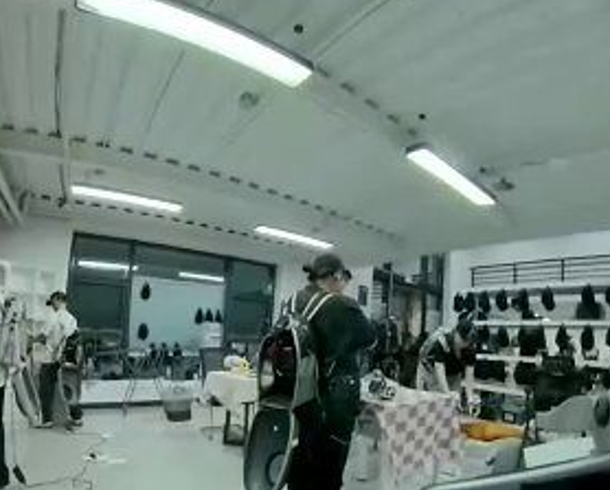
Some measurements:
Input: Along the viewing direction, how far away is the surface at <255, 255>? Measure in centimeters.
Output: 567.6 centimeters
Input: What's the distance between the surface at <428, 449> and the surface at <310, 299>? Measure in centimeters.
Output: 105.8 centimeters
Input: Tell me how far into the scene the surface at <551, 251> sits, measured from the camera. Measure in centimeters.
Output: 530.3 centimeters
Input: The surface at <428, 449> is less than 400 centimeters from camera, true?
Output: yes
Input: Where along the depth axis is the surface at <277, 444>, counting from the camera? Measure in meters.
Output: 1.337 meters
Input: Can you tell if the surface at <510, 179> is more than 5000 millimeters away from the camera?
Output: no
